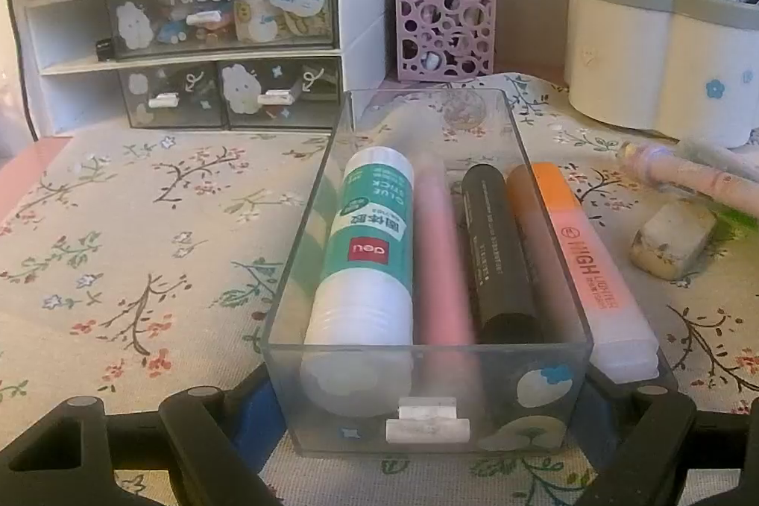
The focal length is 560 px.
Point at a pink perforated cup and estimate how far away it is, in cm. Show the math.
Position in the image: (444, 14)
Opposite edges: (394, 15), (497, 11)
Size in the image = √((497 - 394)² + (15 - 11)²) = 103 px
Real size ≈ 6.8 cm
Depth = focal length × real size / size in the image = 560 × 6.8 / 103 = 37.0 cm
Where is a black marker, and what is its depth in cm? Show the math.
Position in the image: (496, 256)
Opposite edges: (466, 260), (524, 251)
Size in the image = √((524 - 466)² + (260 - 251)²) = 59 px
Real size ≈ 1.9 cm
Depth = focal length × real size / size in the image = 560 × 1.9 / 59 = 18.0 cm
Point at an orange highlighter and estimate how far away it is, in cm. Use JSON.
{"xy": [590, 272], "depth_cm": 17.6}
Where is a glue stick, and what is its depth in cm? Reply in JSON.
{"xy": [370, 249], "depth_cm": 16.4}
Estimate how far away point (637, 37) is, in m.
0.276
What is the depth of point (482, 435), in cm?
13.1
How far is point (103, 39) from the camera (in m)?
0.307
